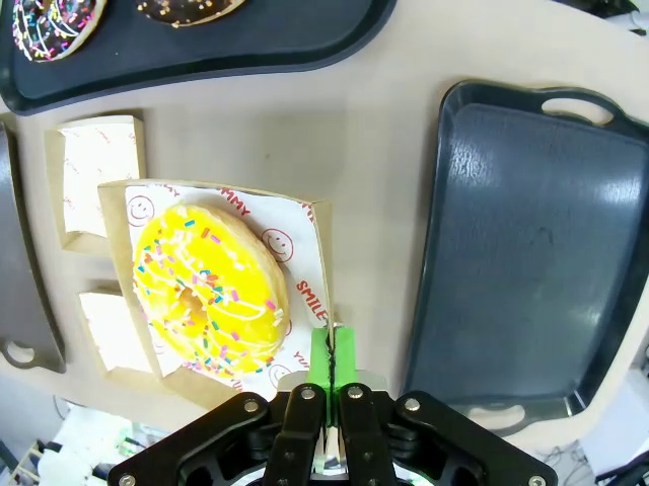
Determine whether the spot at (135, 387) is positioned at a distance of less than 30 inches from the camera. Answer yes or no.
Yes
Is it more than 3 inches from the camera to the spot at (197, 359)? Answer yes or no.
Yes
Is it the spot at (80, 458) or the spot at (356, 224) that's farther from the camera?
The spot at (80, 458)
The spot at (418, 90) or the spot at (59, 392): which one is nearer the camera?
The spot at (418, 90)
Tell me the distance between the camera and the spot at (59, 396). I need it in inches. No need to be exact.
Roughly 20 inches
